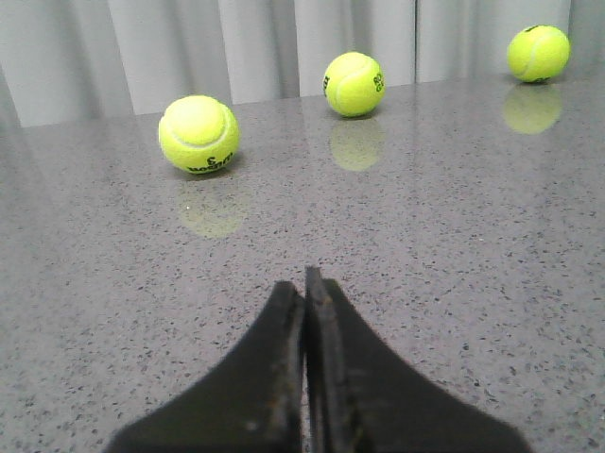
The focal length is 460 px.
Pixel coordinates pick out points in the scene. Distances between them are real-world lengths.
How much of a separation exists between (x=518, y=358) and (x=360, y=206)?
0.157 m

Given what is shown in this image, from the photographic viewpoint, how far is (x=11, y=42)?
600mm

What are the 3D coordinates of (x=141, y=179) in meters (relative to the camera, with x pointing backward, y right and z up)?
(-0.424, -0.148, 0.023)

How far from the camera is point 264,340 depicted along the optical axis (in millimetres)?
86

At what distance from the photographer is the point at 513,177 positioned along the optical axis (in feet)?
1.102

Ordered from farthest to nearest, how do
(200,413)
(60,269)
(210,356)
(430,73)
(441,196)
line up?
(430,73) > (441,196) > (60,269) > (210,356) > (200,413)

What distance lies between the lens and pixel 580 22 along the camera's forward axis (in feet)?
2.139

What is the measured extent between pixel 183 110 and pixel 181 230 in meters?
0.121

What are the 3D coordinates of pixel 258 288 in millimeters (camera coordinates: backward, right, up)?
(-254, -25, -46)

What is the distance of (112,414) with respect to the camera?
0.190 meters

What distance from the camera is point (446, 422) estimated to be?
0.198 ft

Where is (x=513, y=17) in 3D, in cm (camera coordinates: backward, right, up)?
(-62.3, 28.1, 25.1)

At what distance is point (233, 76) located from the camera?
0.634m

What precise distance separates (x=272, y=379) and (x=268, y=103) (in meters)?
0.580

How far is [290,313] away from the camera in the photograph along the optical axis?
98mm

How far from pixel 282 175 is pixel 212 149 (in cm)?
6.4

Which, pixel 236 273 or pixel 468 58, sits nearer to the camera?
pixel 236 273

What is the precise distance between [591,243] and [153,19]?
555 millimetres

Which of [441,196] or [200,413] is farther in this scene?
[441,196]

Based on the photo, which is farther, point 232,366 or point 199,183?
point 199,183

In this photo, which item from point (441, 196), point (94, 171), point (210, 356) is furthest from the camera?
point (94, 171)

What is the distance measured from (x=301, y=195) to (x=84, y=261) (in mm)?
156

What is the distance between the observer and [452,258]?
257 mm
